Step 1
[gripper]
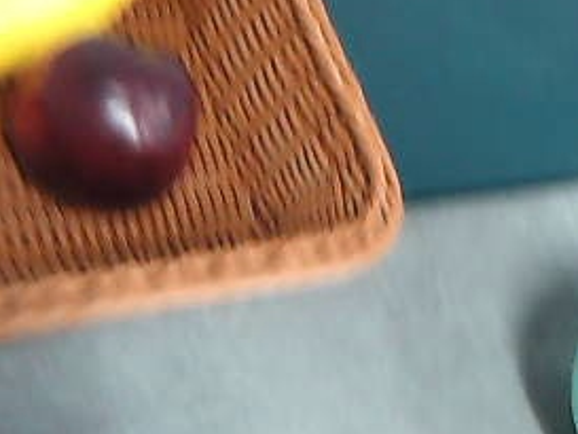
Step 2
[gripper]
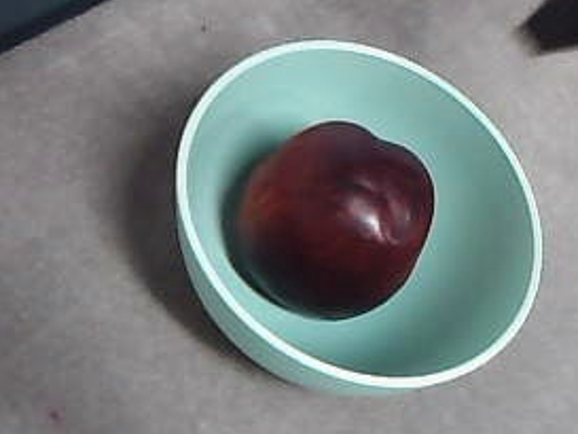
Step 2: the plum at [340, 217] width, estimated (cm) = 6.4
